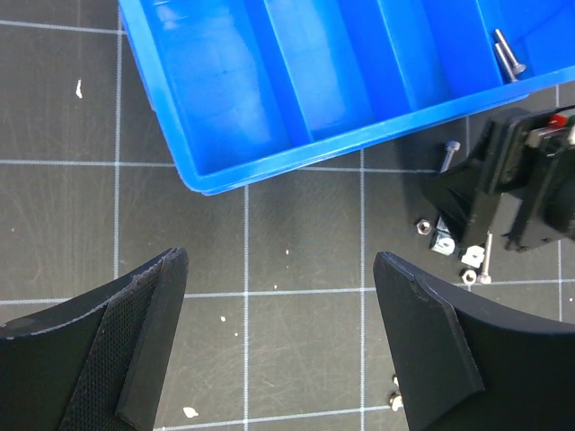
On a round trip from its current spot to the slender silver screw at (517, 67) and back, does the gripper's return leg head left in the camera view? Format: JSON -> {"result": "yes"}
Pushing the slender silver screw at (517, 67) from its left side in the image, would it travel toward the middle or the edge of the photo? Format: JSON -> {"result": "the edge"}
